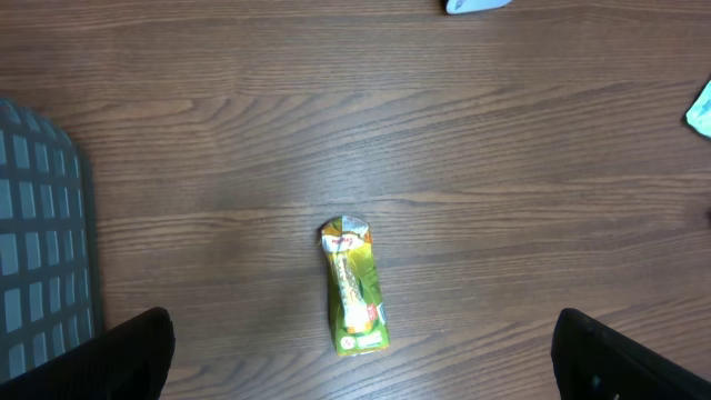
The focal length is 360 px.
Distance of point <584, 346> relative to point <346, 346> (millimeters)? Answer: Looks like 321 mm.
Depth to point <248, 282>, please. Use millimeters. Answer: Close to 389 mm.
how far between point <248, 282> and point <134, 31>
Use millimeters. Answer: Estimated: 295 mm.
What's the range from the camera to point <470, 85> (millimeters)? Answer: 432 mm, roughly.
Estimate the camera's range to point <426, 148>. Use millimeters. Answer: The camera is 421 mm from point <426, 148>.
